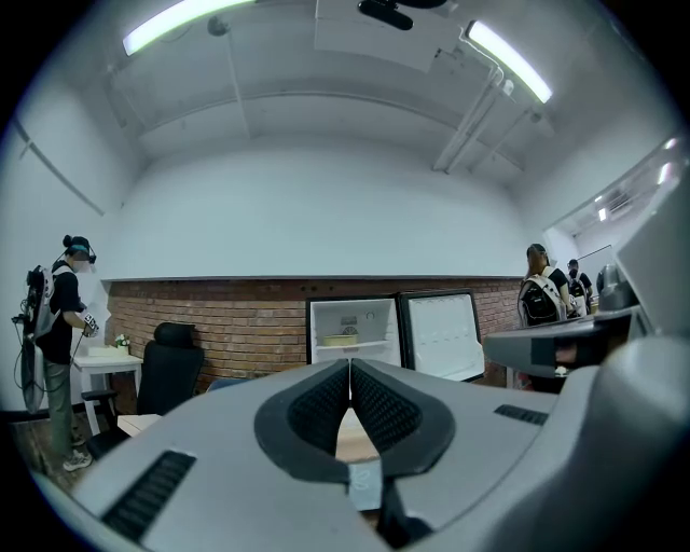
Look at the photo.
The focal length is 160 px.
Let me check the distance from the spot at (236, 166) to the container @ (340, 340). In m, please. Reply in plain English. Around 1.79 m, point to point.
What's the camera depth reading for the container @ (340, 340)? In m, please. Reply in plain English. The depth is 0.73 m.
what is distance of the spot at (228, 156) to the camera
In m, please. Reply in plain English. About 1.25 m from the camera.
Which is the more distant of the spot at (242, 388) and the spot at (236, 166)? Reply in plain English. The spot at (236, 166) is more distant.
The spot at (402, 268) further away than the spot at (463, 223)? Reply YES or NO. NO
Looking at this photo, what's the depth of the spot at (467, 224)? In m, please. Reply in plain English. The camera is 1.44 m from the spot at (467, 224).
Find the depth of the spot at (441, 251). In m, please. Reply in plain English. Approximately 1.27 m.
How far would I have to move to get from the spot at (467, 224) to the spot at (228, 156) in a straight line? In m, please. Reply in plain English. 2.62 m
